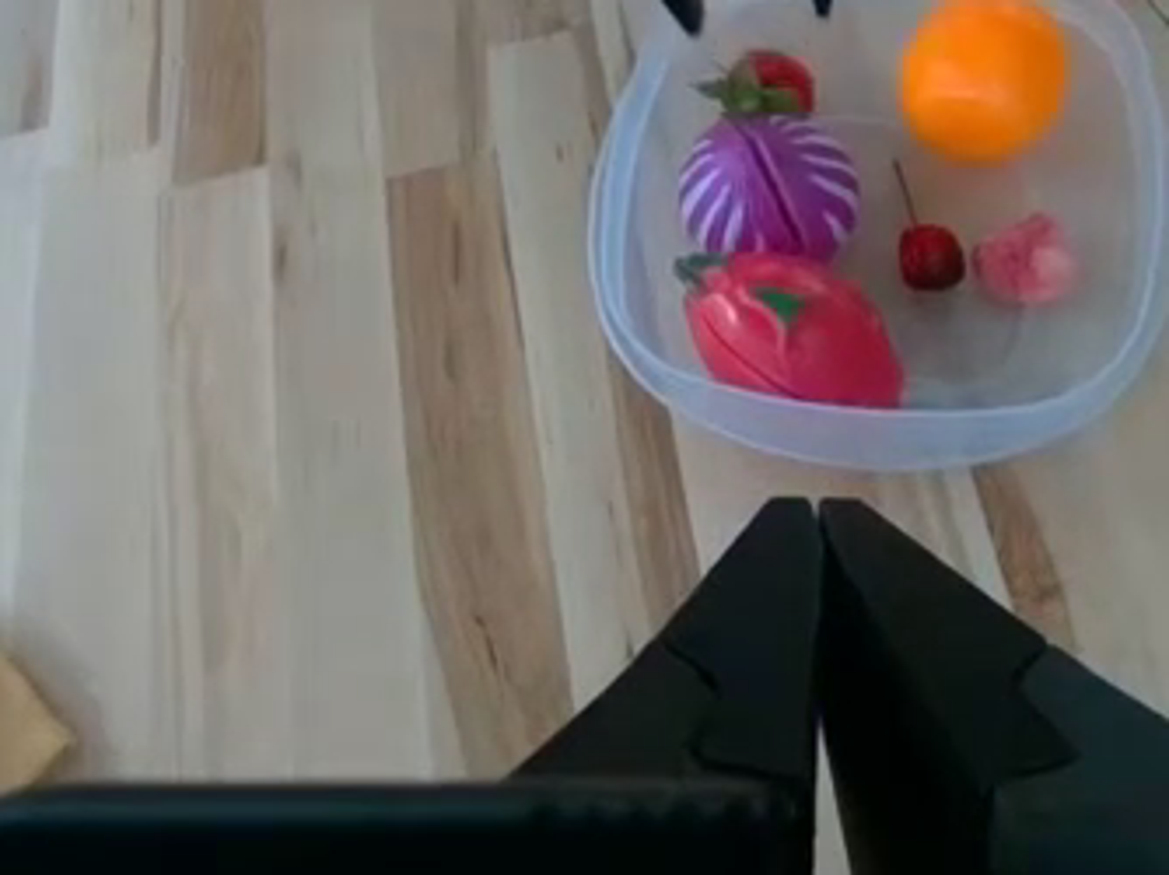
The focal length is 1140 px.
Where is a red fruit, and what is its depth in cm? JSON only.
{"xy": [785, 330], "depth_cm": 33.2}
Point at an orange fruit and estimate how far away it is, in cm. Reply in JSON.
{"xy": [988, 50], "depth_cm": 35.8}
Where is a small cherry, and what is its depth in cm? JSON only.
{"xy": [936, 264], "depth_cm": 36.2}
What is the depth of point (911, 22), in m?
0.419
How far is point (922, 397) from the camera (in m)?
0.359
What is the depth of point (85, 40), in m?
0.461
